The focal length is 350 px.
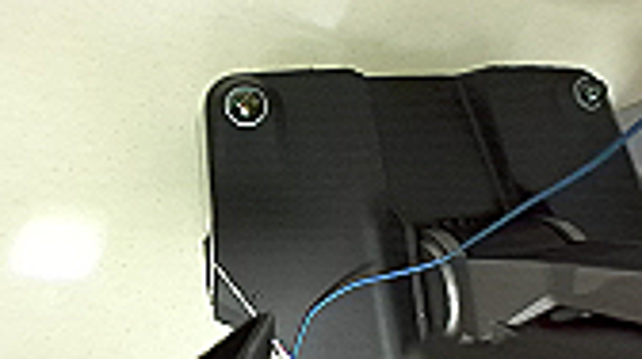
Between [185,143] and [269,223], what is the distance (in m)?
0.38

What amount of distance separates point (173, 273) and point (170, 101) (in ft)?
1.13

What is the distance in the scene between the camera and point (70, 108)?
674 mm

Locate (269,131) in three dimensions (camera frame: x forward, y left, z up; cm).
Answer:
(44.6, 6.6, 6.2)

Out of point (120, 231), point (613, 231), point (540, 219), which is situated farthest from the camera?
point (120, 231)

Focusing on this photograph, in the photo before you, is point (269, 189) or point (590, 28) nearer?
point (269, 189)

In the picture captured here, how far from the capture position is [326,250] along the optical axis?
41.3 centimetres

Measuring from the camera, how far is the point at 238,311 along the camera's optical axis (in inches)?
15.58

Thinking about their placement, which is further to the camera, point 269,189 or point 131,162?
point 131,162

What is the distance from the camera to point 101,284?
641mm

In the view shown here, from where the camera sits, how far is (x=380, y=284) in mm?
400

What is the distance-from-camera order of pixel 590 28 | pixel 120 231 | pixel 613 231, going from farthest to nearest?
pixel 590 28
pixel 120 231
pixel 613 231

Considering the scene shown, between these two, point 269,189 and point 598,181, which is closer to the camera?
point 269,189

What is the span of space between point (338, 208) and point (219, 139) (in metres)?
0.17

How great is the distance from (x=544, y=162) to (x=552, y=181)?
0.03 meters

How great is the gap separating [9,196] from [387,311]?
702 millimetres

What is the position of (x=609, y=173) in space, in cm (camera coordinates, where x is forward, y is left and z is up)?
(53.1, -44.3, 0.9)

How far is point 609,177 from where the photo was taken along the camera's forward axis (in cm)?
52.9

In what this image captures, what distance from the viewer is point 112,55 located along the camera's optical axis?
70.0cm

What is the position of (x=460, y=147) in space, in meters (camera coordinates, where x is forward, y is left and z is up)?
(0.529, -0.213, 0.050)

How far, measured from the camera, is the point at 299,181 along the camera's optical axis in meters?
0.44

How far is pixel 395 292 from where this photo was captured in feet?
1.28

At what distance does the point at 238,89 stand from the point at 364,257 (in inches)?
10.33
